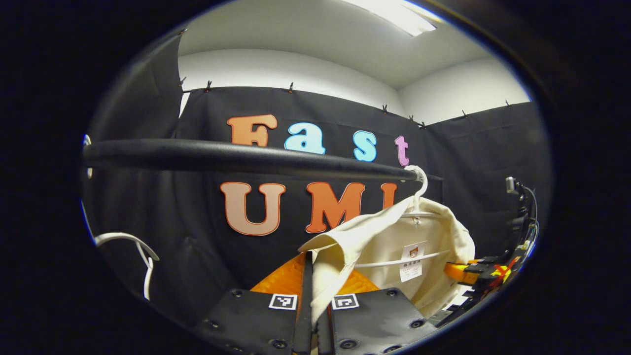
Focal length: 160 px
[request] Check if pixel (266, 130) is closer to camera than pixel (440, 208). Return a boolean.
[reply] false
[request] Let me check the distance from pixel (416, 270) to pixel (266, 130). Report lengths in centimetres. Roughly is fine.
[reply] about 96cm
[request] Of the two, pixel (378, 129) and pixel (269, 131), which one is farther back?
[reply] pixel (378, 129)
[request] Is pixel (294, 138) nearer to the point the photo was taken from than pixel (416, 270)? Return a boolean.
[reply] false
